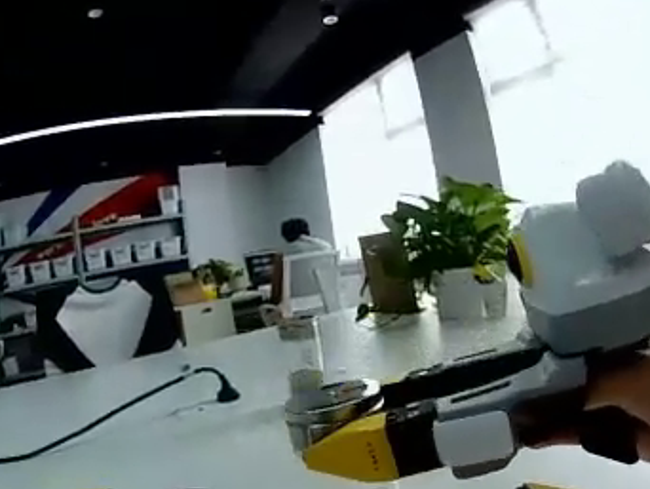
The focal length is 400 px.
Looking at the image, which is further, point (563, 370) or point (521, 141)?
point (521, 141)

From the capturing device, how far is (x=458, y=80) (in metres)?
2.738

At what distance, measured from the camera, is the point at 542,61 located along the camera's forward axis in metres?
2.173

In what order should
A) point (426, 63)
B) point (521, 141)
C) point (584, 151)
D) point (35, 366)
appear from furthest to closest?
point (35, 366), point (426, 63), point (521, 141), point (584, 151)

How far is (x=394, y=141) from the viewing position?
3.558 m

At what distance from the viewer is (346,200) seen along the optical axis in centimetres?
428.5

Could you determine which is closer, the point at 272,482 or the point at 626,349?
the point at 626,349

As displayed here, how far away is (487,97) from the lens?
8.419 ft

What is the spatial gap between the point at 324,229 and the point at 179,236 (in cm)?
184.6

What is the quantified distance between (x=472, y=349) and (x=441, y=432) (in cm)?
59.2

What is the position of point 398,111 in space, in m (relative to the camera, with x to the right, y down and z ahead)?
(0.653, -1.226, 3.466)

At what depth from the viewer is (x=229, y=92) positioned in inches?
152.45

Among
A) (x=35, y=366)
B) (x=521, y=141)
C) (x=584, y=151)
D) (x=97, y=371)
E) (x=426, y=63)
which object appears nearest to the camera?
(x=97, y=371)

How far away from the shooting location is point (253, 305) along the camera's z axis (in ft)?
10.593

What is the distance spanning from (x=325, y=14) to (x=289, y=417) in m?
2.802

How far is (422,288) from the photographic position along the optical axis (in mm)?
1124

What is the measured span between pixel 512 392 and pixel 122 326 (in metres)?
1.202

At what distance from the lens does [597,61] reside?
72.11 inches

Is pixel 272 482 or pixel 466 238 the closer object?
pixel 272 482

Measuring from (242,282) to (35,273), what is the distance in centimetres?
295.6

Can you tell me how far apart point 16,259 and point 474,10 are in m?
5.465

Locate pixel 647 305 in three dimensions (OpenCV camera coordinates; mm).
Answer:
(128, 17, 120)

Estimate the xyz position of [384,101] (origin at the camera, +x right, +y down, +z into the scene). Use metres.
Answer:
(0.555, -1.361, 3.592)
